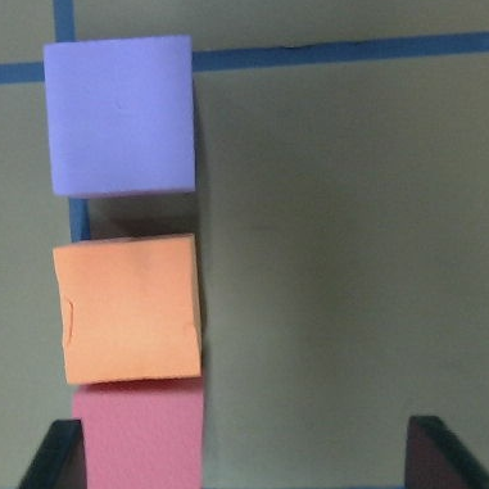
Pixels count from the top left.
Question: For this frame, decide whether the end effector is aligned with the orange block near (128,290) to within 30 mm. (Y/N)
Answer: N

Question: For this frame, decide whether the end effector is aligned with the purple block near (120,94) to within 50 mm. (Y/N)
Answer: N

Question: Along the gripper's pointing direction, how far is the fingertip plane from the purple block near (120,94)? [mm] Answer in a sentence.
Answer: Depth-wise, along the approach, the purple block near (120,94) lies in front of the fingers by 107 mm.

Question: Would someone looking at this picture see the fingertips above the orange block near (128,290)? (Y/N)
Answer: N.

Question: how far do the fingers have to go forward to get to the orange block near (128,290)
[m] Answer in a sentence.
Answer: The approach-axis offset between the TCP and the orange block near (128,290) is 0.107 m.

